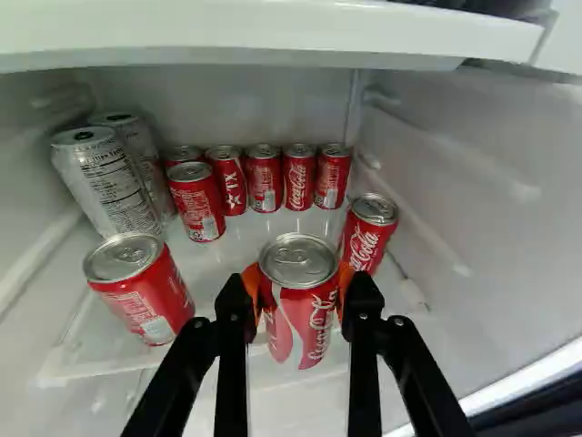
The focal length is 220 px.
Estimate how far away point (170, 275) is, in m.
0.18
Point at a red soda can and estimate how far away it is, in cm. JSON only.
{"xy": [300, 163], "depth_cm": 33.9}
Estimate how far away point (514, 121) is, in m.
0.15
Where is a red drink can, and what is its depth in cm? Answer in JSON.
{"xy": [373, 214], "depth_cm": 22.3}
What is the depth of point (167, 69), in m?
0.28
